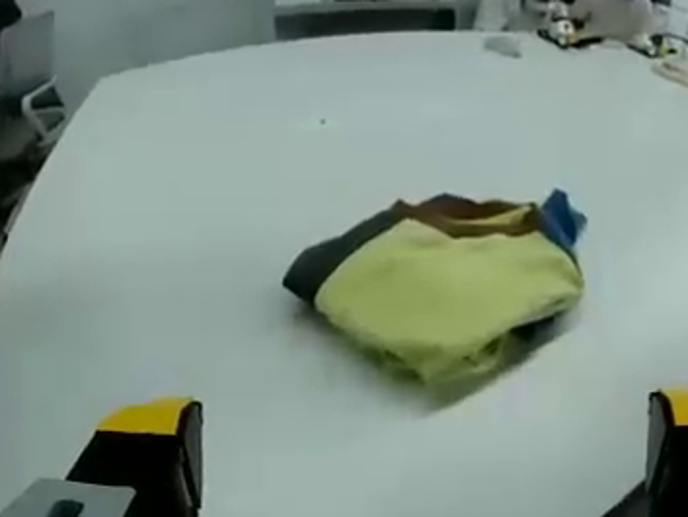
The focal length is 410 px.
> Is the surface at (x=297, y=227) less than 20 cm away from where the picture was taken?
No
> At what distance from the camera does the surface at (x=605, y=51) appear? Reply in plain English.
Somewhere near 114.7 cm.
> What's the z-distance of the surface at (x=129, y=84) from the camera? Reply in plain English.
That's 83.5 cm.
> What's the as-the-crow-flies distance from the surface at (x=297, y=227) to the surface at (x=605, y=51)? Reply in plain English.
roughly 141.9 cm
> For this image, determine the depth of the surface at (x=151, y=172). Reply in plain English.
51.2 cm, roughly.
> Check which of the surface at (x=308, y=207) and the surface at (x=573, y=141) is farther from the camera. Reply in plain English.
It would be the surface at (x=573, y=141).
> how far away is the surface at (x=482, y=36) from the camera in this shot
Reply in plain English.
Its depth is about 115.3 cm.
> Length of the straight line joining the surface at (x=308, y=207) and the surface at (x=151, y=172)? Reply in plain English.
That's roughly 24.5 cm.
